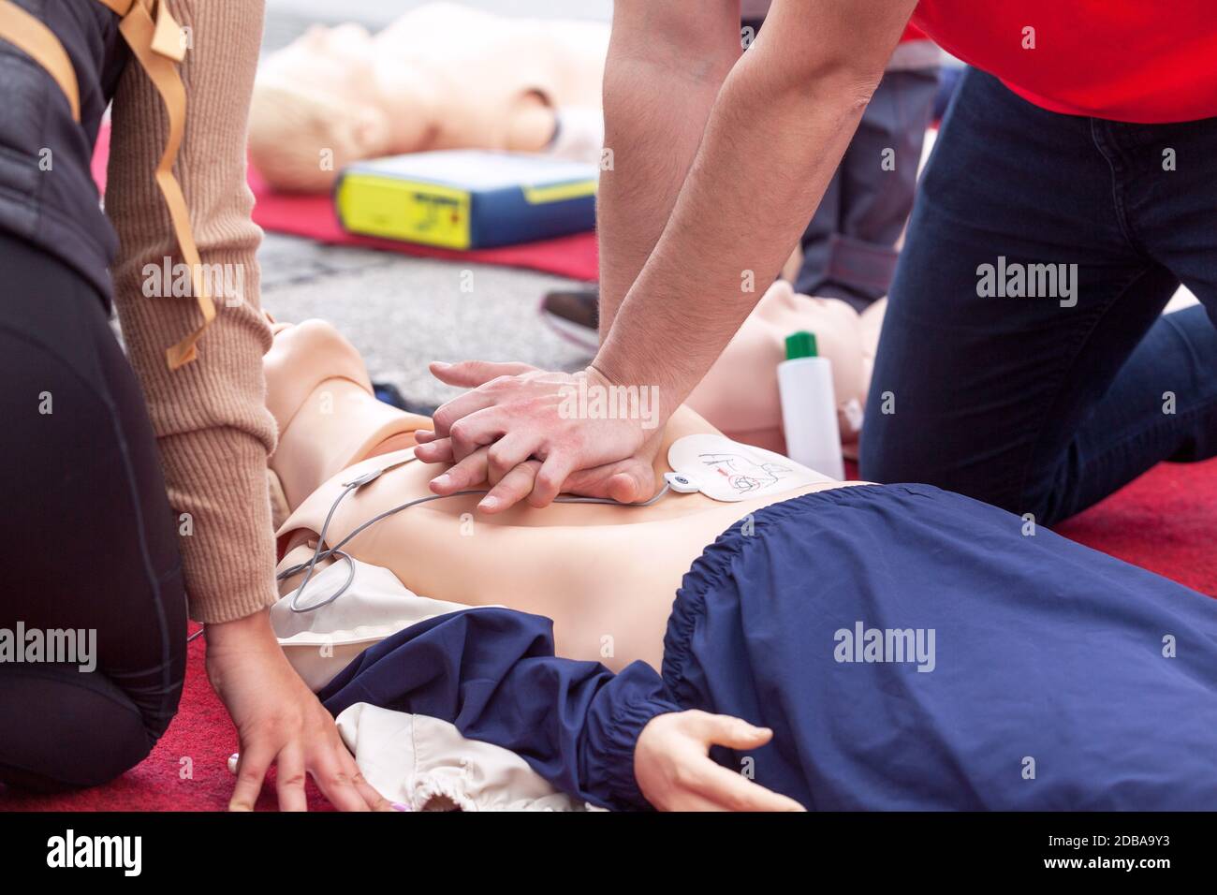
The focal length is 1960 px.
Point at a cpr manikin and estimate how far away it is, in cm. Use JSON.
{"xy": [470, 545], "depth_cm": 132.0}
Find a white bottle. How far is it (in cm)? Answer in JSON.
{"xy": [810, 407], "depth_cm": 176.9}
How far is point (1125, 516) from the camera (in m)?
1.782
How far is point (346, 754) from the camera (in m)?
1.229
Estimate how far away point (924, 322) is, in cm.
162.4
